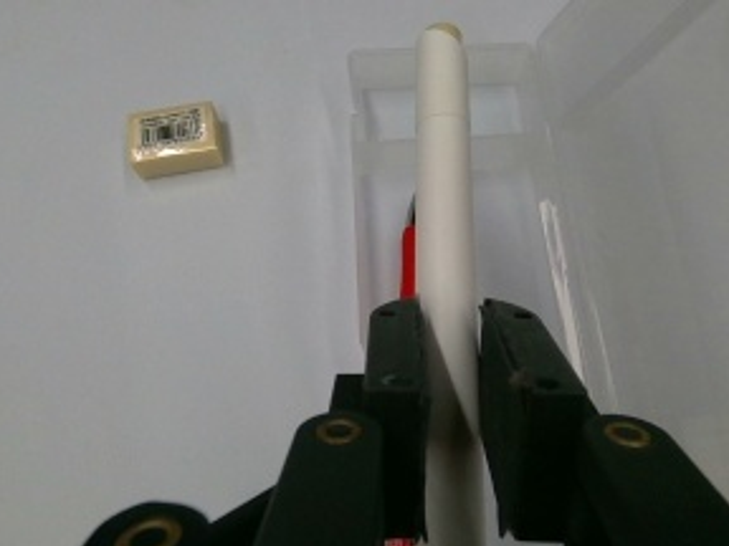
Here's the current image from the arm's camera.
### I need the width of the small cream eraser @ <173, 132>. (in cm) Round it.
About 3 centimetres

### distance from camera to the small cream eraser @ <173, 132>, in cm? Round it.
About 20 centimetres

